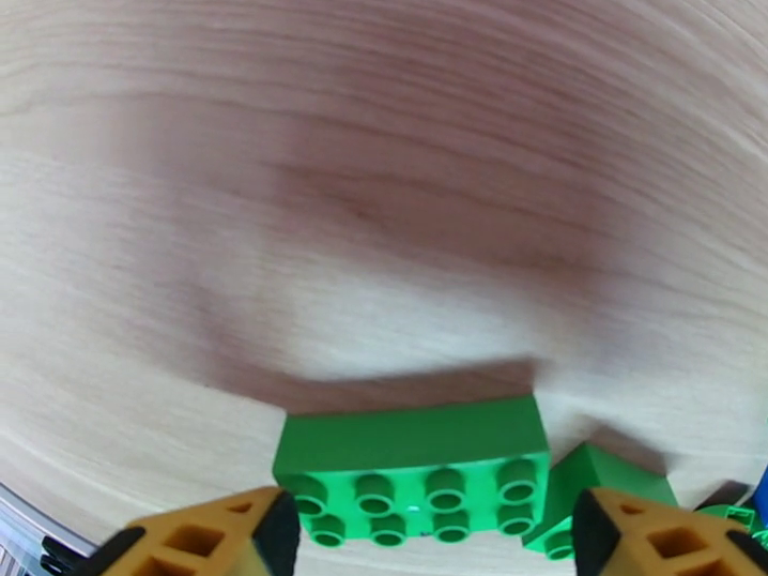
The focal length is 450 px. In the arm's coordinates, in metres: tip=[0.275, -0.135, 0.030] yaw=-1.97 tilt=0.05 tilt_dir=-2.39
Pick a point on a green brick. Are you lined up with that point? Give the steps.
Green brick: pixel (452, 471)
Spot straight below the gripper: (441, 506)
Offset right in the image ≈ 0.002 m
Offset up in the image ≈ 0.007 m
Image right, in the arm's axes = (cos(yaw), sin(yaw)) = (cos(-1.97), sin(-1.97)) = (-0.389, -0.921)
Image up, in the arm's axes = (-sin(yaw), cos(yaw)) = (0.921, -0.389)
Move = offset right · image right + offset up · image up = 0.002 · (-0.389, -0.921) + 0.007 · (0.921, -0.389) = (0.006, -0.005) m
Goal = tip + move = (0.275, -0.135) + (0.006, -0.005) = (0.281, -0.140) m
Length of the move = √(0.006² + (-0.005)²) = 0.008 m
Lined up (within 0.02 m)? 0.008 < 0.02, so yes
